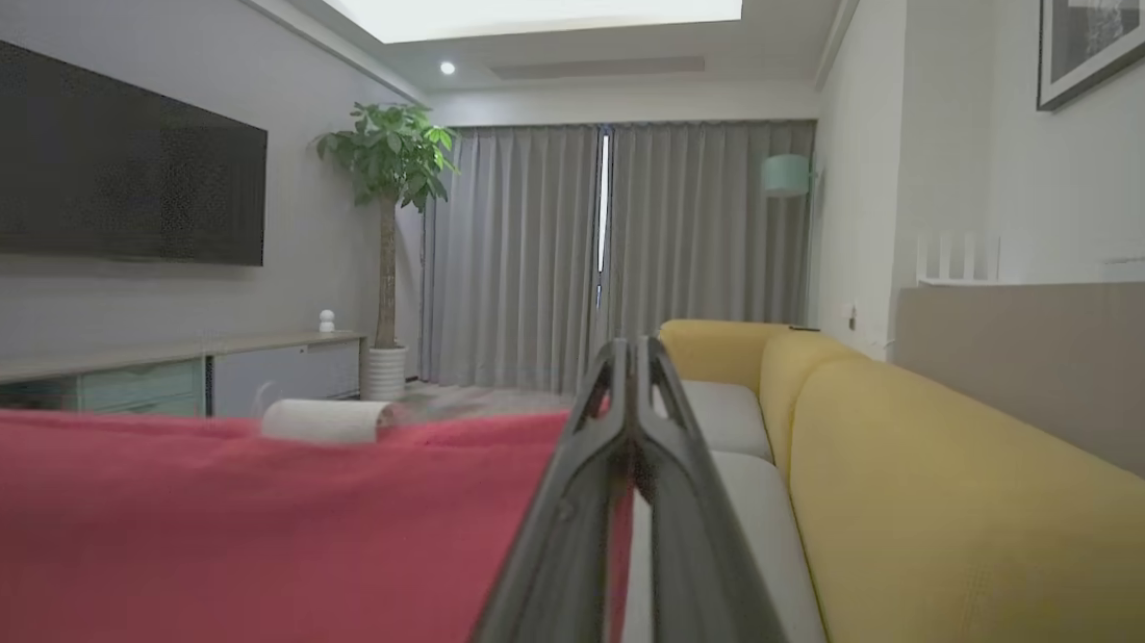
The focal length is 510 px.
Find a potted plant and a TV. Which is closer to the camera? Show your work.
Potted plant: at (387, 158), depth ≈ 309.7 cm
TV: at (106, 166), depth ≈ 188.1 cm
Comparison: 188.1 < 309.7
Answer: TV
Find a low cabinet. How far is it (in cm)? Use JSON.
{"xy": [169, 370], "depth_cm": 194.6}
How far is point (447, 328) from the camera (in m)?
4.029
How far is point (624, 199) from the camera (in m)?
3.720
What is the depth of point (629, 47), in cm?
313.6
